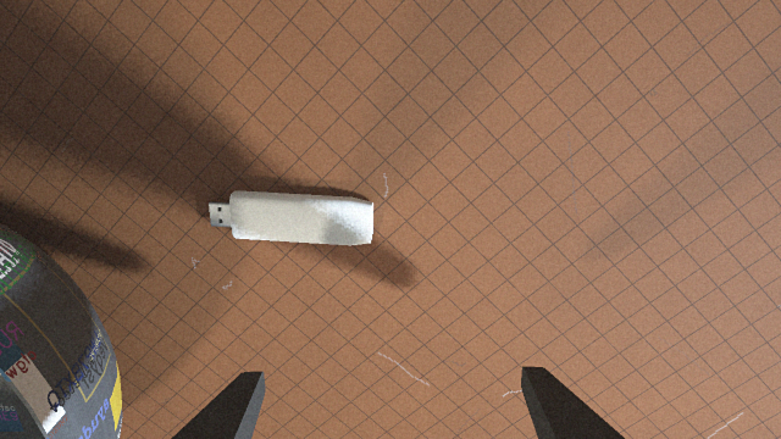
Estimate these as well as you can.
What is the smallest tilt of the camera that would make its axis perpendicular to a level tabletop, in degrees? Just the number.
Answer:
22
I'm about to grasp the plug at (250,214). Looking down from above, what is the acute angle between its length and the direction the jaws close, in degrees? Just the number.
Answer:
3
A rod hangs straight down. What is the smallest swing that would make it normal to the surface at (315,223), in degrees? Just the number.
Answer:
0
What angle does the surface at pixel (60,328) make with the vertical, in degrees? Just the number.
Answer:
11
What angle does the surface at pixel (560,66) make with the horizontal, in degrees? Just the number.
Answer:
0
